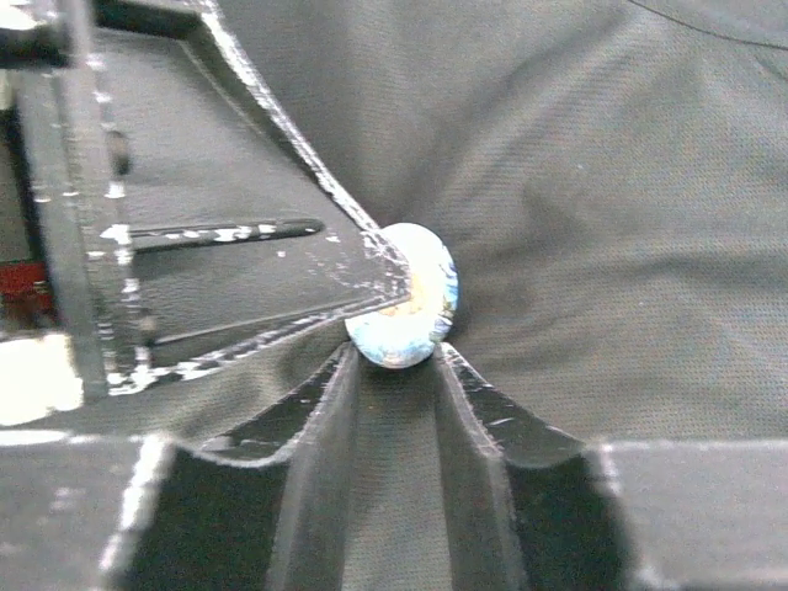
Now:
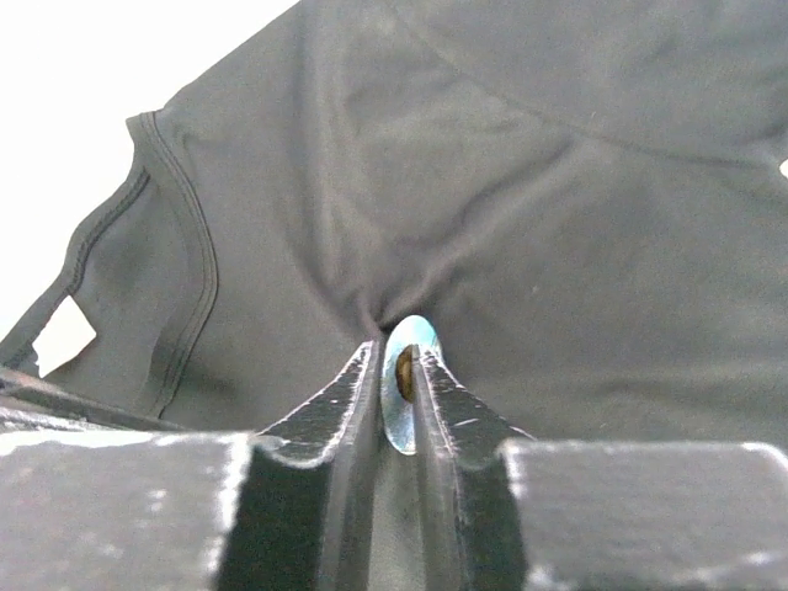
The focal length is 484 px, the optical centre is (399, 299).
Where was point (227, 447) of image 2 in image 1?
on the gripper
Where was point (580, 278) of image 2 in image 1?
[629, 156]
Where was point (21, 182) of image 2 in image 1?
out of view
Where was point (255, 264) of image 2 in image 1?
hidden
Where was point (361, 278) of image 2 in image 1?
[390, 147]
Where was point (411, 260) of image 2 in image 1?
[450, 129]
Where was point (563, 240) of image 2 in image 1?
[612, 116]
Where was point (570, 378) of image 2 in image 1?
[618, 257]
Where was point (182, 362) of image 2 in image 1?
hidden
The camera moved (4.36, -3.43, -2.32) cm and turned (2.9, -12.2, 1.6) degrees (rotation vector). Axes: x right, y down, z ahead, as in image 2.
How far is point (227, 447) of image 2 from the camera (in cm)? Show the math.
Match in image 1: it moves with the camera, so can't triangulate
Estimated depth ≈ 3.4 cm
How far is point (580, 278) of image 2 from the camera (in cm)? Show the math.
Match in image 1: (629, 156)
Lens distortion: small
Without the rotation = (629, 156) rotated by (-2.9, 12.2, -1.6) degrees = (762, 156)
Parallax in x = 762 - 580 = 182 px
Pixels from centre = 762 - 399 = 363 px
Depth = (focal length * move right - pixels from centre * move ahead) / parallax = (484 * 4.36 - 363 * (-2.32)) / 182 = (2110.24 - (-842.16)) / 182 = 2952.4 / 182 = 16.2 cm
